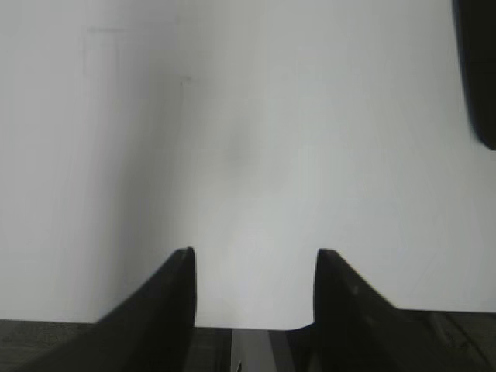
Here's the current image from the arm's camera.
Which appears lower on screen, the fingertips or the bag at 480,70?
the fingertips

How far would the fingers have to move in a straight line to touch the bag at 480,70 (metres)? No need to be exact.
0.28 metres

